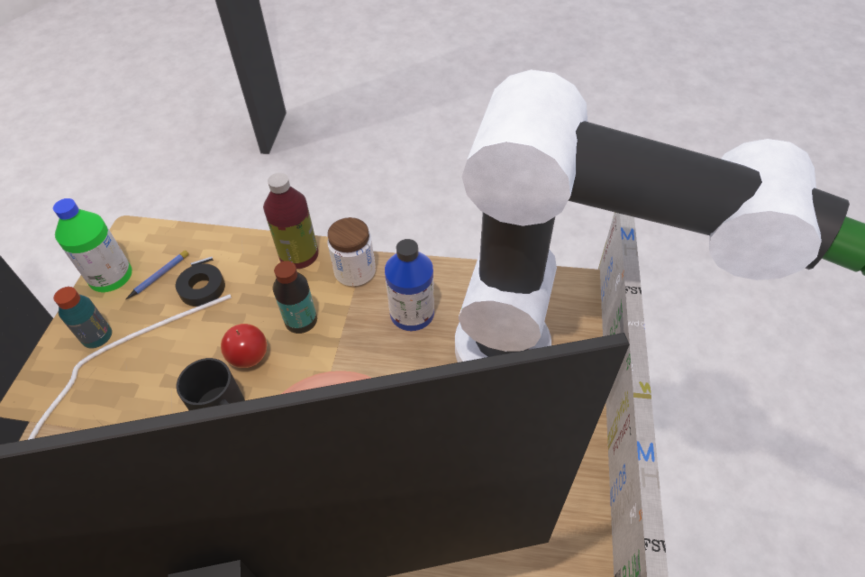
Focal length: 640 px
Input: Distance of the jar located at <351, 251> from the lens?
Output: The photo places the jar located at <351, 251> at a depth of 0.96 meters.
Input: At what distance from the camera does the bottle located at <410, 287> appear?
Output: Looking through the camera, the bottle located at <410, 287> is about 0.88 meters away.
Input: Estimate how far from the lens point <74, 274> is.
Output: The range from the camera to point <74, 274> is 2.18 meters.
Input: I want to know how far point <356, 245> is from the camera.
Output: The distance between the camera and point <356, 245> comes out to 0.95 meters.
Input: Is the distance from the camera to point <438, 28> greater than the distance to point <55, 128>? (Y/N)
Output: Y
